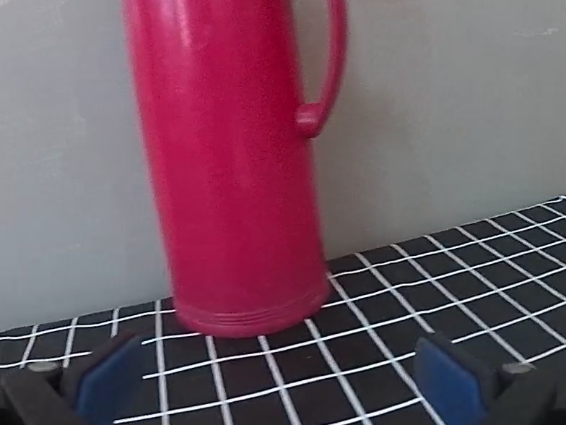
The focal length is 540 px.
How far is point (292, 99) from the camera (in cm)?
37.8
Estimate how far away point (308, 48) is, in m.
0.462
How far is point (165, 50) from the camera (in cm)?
35.4
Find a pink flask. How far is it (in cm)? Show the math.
Position in the image: (222, 98)
Opposite edges: (135, 95), (345, 66)
Size in pixels = sqrt((345 - 135)^2 + (95 - 66)^2) = 212 px
Real size: about 15.5 cm
Distance = focal length * real size / size in pixels = 540 * 15.5 / 212 = 39.5 cm
